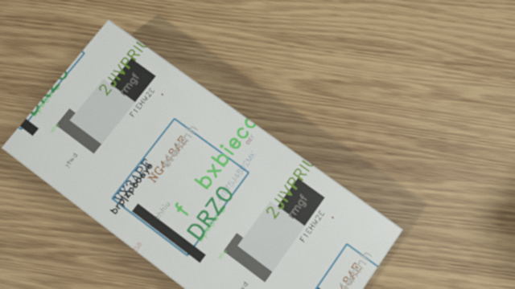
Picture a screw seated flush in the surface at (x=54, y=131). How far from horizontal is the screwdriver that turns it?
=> 90°.
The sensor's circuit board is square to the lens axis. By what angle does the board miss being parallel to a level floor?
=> 10°.
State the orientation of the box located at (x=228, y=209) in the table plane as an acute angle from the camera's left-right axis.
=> 36°.
